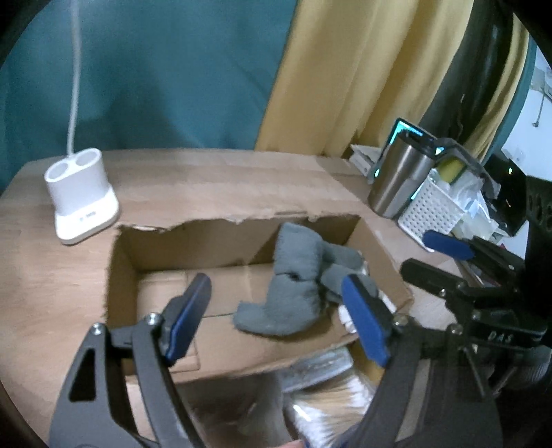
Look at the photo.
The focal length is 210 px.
Q1. need distance pixel [190, 133] to pixel [111, 188]
I need it in millimetres.
A1. 189

Q2. How far off is the open cardboard box seen at [124, 262] from whoever took this picture, in millimetres?
A2. 147

Q3. How far apart are the open cardboard box seen at [124, 262] and the fuzzy grey cloth seen at [290, 276] in real space, point to point, in millimetres?
A3. 148

Q4. How far is pixel [399, 166] from where the picture was taken, in millimetres?
A4. 306

Q5. Check if the fuzzy grey cloth seen at [290, 276] is closer to camera than pixel [428, 123]. Answer yes or no.
A5. yes

